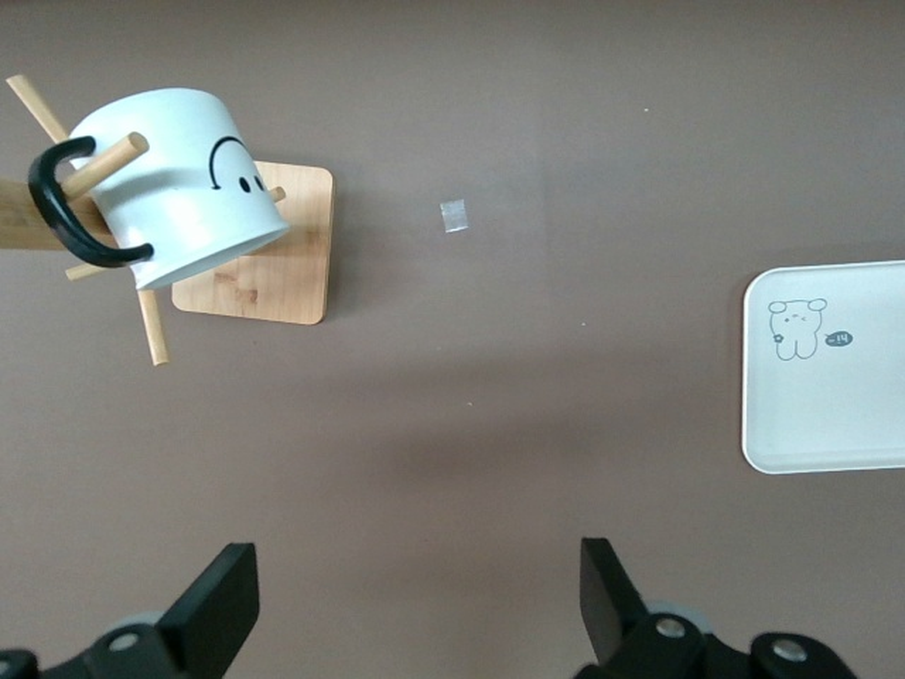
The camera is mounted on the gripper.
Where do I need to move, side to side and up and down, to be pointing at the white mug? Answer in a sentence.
The sideways and vertical offset from the gripper's axis to the white mug is 13.3 cm to the left and 12.3 cm up.
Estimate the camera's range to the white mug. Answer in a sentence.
Seen from the camera, the white mug lies at a depth of 28.8 cm.
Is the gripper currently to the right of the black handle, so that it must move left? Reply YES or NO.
YES
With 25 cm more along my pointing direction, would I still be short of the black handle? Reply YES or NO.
NO
